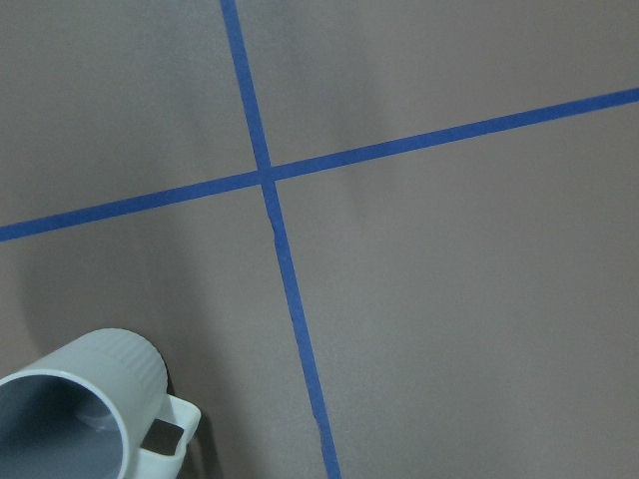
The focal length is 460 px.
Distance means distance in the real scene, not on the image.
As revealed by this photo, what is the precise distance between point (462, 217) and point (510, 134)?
7.1cm

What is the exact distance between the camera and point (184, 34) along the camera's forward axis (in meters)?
0.323

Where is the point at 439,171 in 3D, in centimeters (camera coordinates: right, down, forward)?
(8.8, -5.0, 34.2)

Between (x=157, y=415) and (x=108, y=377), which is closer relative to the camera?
(x=108, y=377)

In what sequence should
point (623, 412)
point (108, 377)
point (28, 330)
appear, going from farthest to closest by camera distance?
point (623, 412), point (28, 330), point (108, 377)

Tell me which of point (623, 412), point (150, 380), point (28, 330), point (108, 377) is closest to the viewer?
point (108, 377)

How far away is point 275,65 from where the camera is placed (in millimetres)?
329

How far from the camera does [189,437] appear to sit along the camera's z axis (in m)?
0.292

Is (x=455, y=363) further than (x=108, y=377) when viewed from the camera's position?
Yes

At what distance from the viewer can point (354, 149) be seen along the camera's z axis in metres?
0.337

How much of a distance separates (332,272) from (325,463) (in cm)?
14.5

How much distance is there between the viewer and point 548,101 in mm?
344

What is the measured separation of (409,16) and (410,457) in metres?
0.329

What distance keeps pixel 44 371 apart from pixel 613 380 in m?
0.395

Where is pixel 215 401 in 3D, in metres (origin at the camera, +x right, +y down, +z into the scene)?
(-0.078, 0.121, 0.340)

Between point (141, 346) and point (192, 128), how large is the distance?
156 millimetres

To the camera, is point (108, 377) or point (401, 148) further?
point (401, 148)

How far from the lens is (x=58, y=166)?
32.2cm

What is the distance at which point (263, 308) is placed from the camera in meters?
0.338

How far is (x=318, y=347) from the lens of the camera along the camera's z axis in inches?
13.52

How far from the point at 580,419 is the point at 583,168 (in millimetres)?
196

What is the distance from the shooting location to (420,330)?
1.143 feet

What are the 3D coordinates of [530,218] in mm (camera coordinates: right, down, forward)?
(159, -15, 349)
